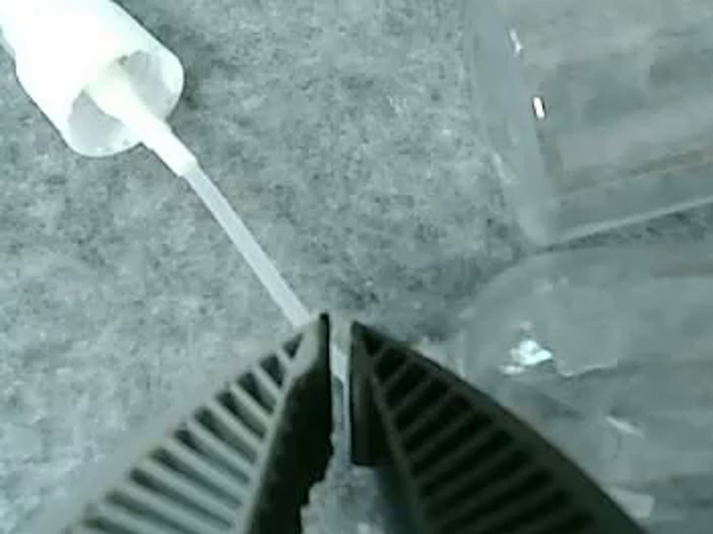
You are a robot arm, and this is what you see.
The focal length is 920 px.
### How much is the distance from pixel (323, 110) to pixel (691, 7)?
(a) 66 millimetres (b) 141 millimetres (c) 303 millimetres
(a) 66 millimetres

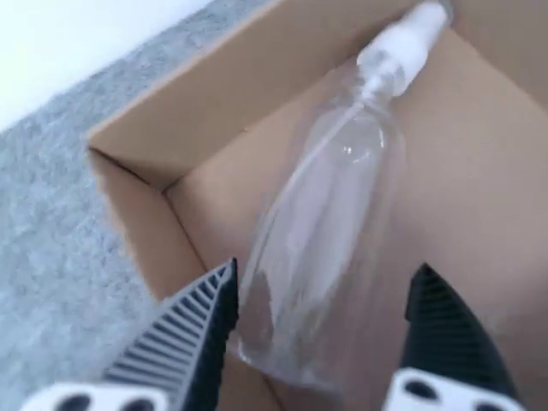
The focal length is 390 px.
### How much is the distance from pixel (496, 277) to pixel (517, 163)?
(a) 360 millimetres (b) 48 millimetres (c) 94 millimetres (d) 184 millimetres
(b) 48 millimetres

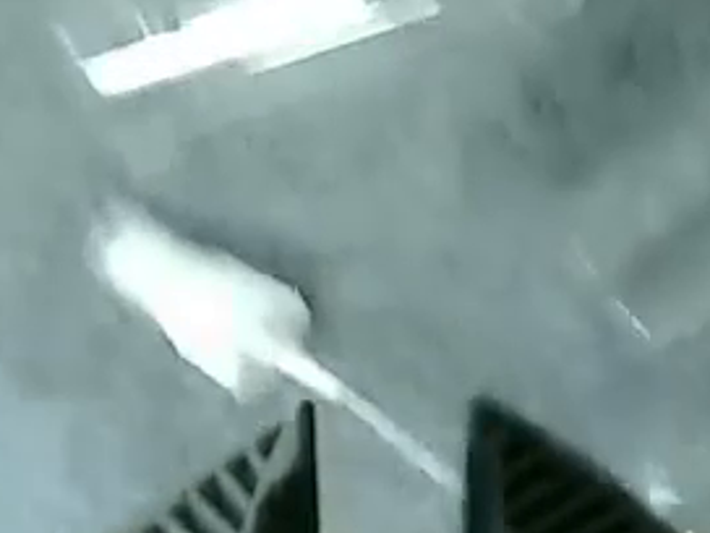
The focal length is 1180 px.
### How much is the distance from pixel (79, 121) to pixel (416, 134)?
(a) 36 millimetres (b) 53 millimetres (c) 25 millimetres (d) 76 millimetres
(d) 76 millimetres

